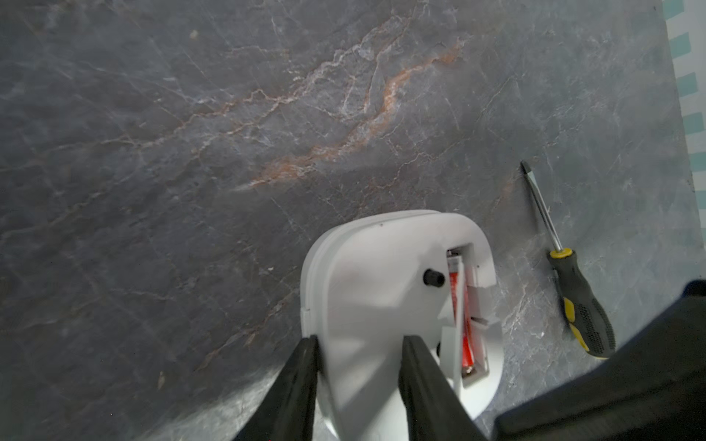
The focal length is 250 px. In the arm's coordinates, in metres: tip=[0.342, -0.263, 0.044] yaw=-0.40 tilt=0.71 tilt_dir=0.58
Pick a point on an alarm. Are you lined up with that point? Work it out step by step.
Alarm: pixel (375, 283)
Going straight down, the gripper lands at: (356, 353)
Error right in the picture ≈ 0.006 m
Error up in the picture ≈ 0.025 m
Picture right, in the arm's axes = (cos(yaw), sin(yaw)) = (cos(-0.40), sin(-0.40)) = (0.921, -0.389)
Picture up, in the arm's axes = (-sin(yaw), cos(yaw)) = (0.389, 0.921)
Move = error right * picture right + error up * picture up = 0.006 * (0.921, -0.389) + 0.025 * (0.389, 0.921) = (0.015, 0.021) m
Goal = tip + move = (0.342, -0.263) + (0.015, 0.021) = (0.357, -0.242) m
Length of the move = sqrt(0.015^2 + 0.021^2) = 0.026 m
Lined up (within 0.02 m)? 0.026 >= 0.02, so no
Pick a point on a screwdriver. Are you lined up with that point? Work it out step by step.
Screwdriver: pixel (581, 309)
Going straight down, the gripper lands at: (356, 353)
Error right in the picture ≈ 0.199 m
Error up in the picture ≈ -0.010 m, ignoring height (the point only appears above the landing spot because of the viewpoint)
Picture right, in the arm's axes = (cos(yaw), sin(yaw)) = (cos(-0.40), sin(-0.40)) = (0.921, -0.389)
Picture up, in the arm's axes = (-sin(yaw), cos(yaw)) = (0.389, 0.921)
Move = error right * picture right + error up * picture up = 0.199 * (0.921, -0.389) + (-0.010) * (0.389, 0.921) = (0.179, -0.087) m
Goal = tip + move = (0.342, -0.263) + (0.179, -0.087) = (0.521, -0.350) m
Length of the move = sqrt(0.179^2 + (-0.087)^2) = 0.199 m
Lined up (within 0.02 m)? 0.199 >= 0.02, so no
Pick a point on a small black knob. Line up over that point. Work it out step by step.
Small black knob: pixel (434, 278)
Going straight down, the gripper lands at: (356, 353)
Error right in the picture ≈ 0.033 m
Error up in the picture ≈ 0.026 m
Picture right, in the arm's axes = (cos(yaw), sin(yaw)) = (cos(-0.40), sin(-0.40)) = (0.921, -0.389)
Picture up, in the arm's axes = (-sin(yaw), cos(yaw)) = (0.389, 0.921)
Move = error right * picture right + error up * picture up = 0.033 * (0.921, -0.389) + 0.026 * (0.389, 0.921) = (0.041, 0.011) m
Goal = tip + move = (0.342, -0.263) + (0.041, 0.011) = (0.383, -0.252) m
Length of the move = sqrt(0.041^2 + 0.011^2) = 0.042 m
Already lined up (within 0.02 m)? 0.042 >= 0.02, so no
